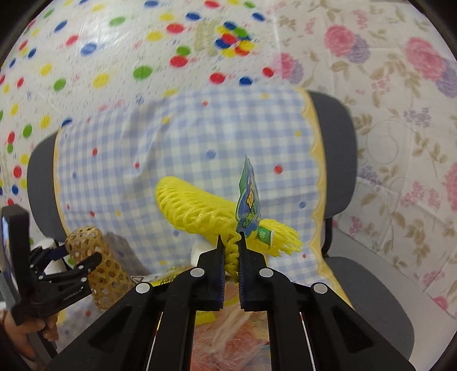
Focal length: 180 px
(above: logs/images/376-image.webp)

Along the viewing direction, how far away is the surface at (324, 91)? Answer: 39.5 centimeters
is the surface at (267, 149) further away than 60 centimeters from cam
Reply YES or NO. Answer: NO
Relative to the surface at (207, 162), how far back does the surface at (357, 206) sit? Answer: 11.9 centimeters
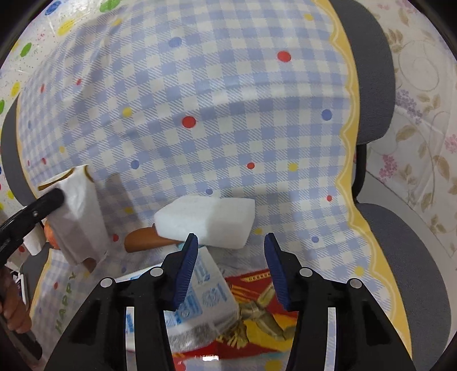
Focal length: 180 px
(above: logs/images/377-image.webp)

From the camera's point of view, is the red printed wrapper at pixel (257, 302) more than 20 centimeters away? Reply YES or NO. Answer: NO
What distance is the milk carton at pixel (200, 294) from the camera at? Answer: 11.7 centimeters
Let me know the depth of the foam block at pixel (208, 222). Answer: 16.7 centimeters
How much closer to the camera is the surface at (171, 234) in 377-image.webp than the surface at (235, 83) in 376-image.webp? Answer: 28.9 centimeters
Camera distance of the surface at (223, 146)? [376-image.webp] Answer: 28.2 centimeters
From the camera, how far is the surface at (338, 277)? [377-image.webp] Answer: 14.5 centimeters
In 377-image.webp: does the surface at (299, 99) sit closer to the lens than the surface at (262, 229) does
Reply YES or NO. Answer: YES
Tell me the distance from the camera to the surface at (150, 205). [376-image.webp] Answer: 27.9 centimeters
